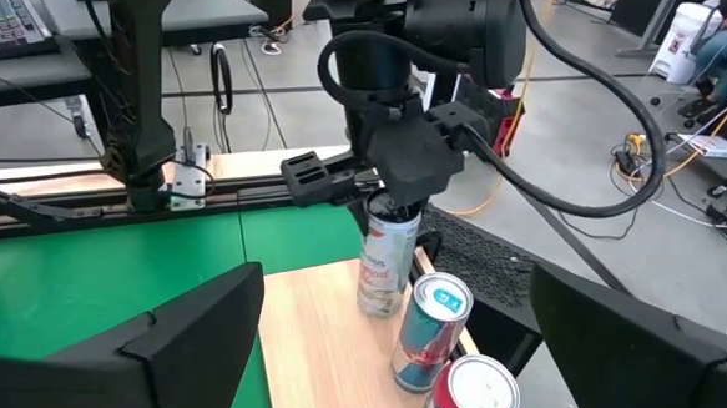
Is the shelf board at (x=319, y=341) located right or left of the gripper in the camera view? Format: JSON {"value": "left"}
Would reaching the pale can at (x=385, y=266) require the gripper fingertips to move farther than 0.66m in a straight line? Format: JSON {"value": false}
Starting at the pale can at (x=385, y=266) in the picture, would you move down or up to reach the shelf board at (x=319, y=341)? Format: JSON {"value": "down"}
